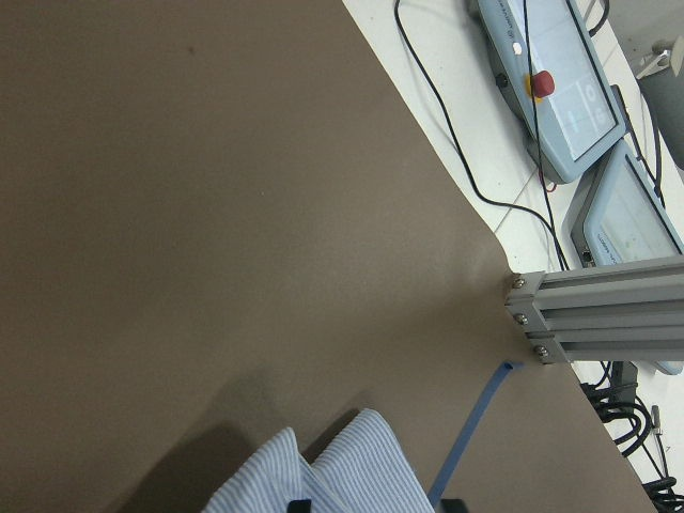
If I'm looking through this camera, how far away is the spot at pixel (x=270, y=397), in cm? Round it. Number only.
24
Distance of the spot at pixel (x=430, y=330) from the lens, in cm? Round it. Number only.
32
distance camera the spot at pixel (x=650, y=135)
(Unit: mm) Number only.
869
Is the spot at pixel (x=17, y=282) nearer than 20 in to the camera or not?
Yes
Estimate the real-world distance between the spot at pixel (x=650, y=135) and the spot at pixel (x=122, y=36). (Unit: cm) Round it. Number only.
92
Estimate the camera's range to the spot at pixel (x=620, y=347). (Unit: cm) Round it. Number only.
33
